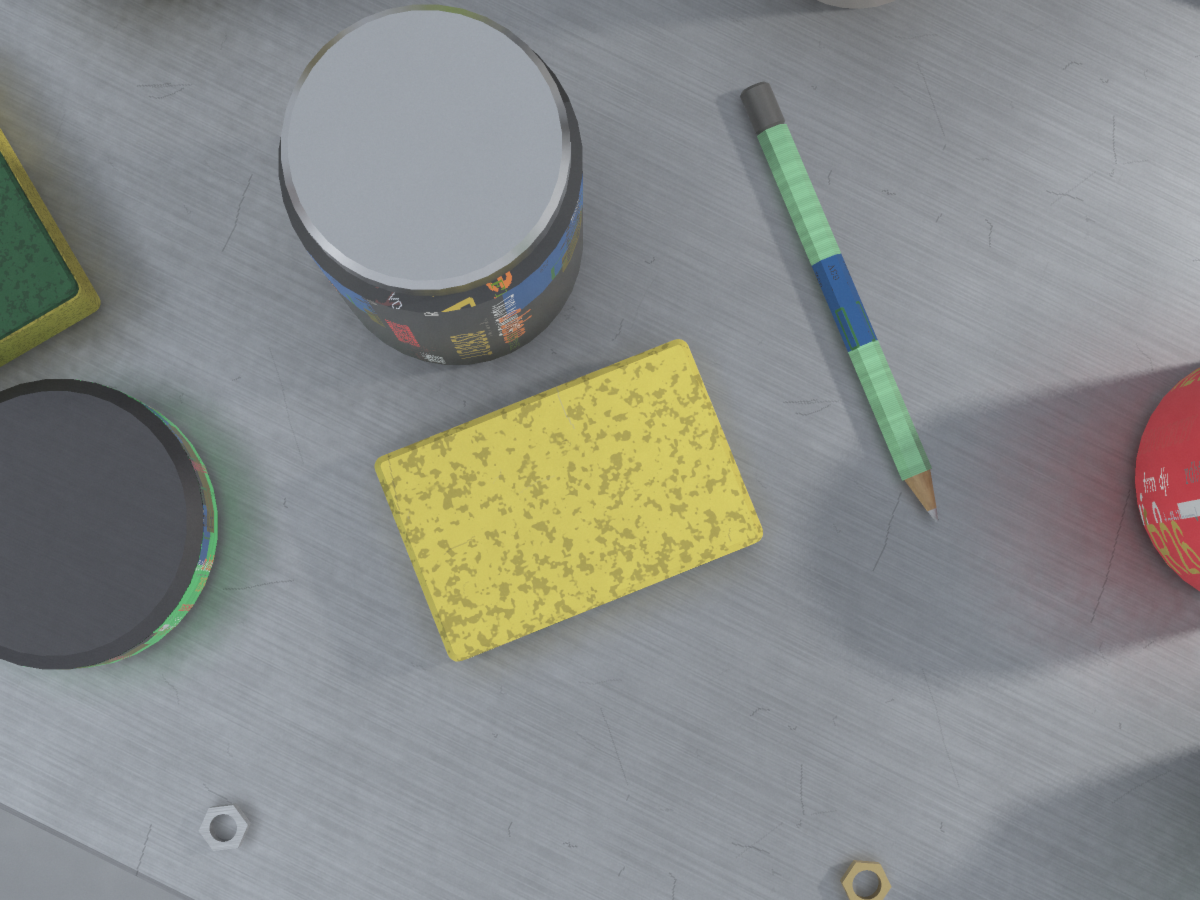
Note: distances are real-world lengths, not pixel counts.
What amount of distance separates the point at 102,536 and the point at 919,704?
0.818 feet

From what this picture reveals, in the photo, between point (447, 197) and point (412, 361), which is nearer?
point (447, 197)

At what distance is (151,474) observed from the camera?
0.650m

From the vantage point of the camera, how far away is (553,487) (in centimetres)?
65.5

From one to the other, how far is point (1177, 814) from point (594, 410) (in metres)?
0.216

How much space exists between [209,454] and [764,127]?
7.77 inches

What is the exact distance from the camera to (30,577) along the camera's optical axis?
647 mm

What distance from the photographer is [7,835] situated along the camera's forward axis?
131.5cm

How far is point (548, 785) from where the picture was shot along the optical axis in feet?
2.226

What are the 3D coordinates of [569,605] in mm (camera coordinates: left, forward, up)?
(9, 652, -45)

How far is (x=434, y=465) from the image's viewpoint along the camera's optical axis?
0.655 metres

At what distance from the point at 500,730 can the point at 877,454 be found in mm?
143

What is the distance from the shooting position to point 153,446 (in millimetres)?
650

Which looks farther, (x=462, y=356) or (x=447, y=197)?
(x=462, y=356)

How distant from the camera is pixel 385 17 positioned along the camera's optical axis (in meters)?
0.550

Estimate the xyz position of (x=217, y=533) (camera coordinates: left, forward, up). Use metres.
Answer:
(0.116, 0.678, -0.025)
